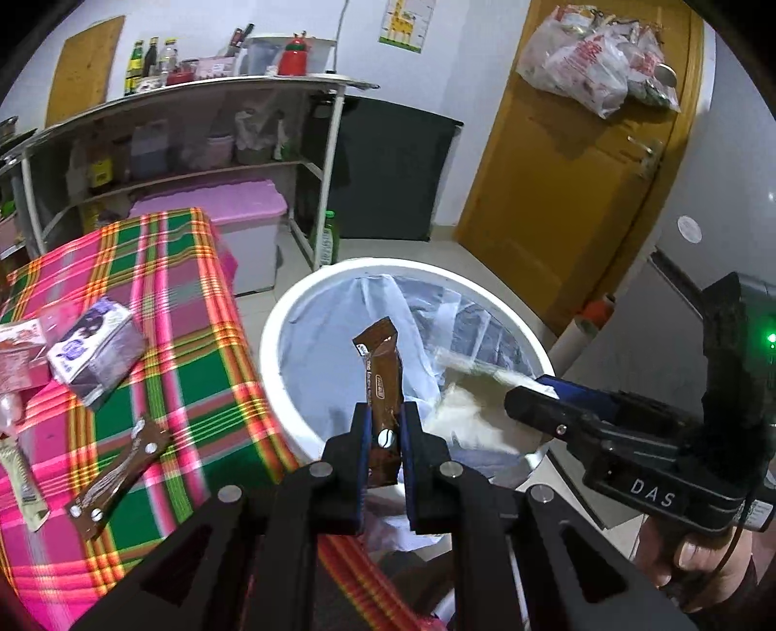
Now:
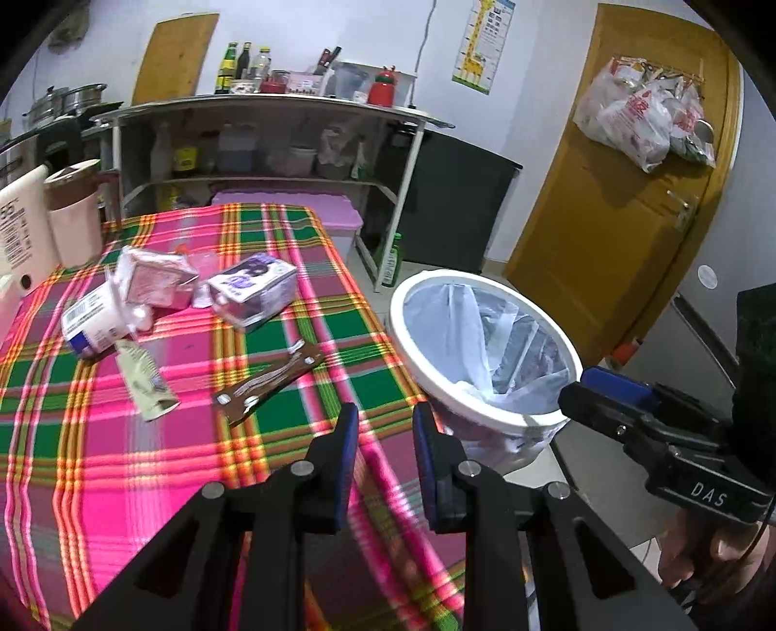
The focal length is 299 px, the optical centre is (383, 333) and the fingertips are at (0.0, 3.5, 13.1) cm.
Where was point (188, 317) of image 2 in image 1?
[49, 395]
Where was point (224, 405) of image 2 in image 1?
[77, 518]
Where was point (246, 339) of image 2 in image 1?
[95, 418]
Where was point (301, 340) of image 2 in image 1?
[142, 418]
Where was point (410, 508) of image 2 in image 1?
out of view
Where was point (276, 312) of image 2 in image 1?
[122, 376]
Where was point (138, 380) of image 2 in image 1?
[16, 487]
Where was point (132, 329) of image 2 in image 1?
[8, 422]
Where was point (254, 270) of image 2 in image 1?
[90, 327]
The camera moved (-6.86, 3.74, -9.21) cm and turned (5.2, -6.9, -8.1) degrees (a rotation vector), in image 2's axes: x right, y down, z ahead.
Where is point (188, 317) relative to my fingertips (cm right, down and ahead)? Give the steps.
In image 1: (49, 395)
Lens distortion: too large to triangulate
Depth ~ 23.1 cm
Right of the camera ~ -17.8 cm
Down from the camera ~ -1.5 cm
From the fingertips = (right, down, depth) - fingertips = (-17.8, -1.5, 23.1) - (0.0, 3.5, 13.1) = (-17.8, -5.0, 10.0) cm
Would the fingertips close on that exact spot? no
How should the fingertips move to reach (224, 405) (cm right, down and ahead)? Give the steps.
In image 1: (77, 518)
Lens distortion: too large to triangulate
Depth ~ 17.3 cm
Right of the camera ~ -10.5 cm
Down from the camera ~ 4.7 cm
From the fingertips = (right, down, depth) - fingertips = (-10.5, 4.7, 17.3) - (0.0, 3.5, 13.1) = (-10.5, 1.2, 4.2) cm
Would the fingertips close on that exact spot? no
